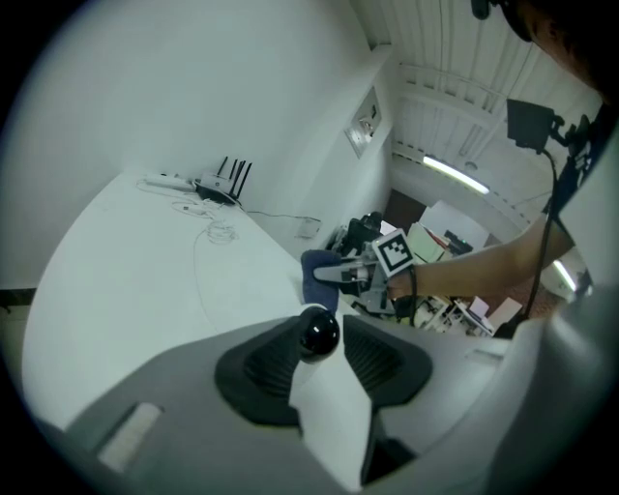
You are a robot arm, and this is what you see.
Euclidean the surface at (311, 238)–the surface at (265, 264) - 1.194 m.
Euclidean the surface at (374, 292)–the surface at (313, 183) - 1.042 m.
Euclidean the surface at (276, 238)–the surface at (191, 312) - 1.046 m.
